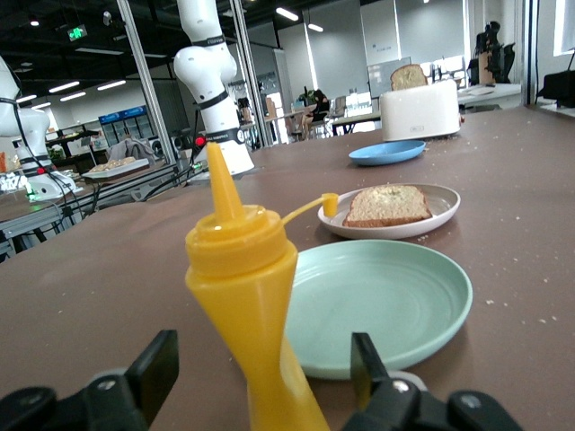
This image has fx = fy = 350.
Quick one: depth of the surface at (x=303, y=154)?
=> Roughly 51.3 in from the viewpoint.
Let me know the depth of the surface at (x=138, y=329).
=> The surface at (x=138, y=329) sits about 14.1 in away.
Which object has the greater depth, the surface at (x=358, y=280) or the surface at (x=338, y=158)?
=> The surface at (x=338, y=158) is more distant.
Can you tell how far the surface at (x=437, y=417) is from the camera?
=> That's 3.9 in.
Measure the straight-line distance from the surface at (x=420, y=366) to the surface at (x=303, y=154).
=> About 44.0 in.
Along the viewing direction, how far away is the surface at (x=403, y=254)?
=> 14.0 in from the camera.
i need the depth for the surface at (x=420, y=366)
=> 9.4 in.
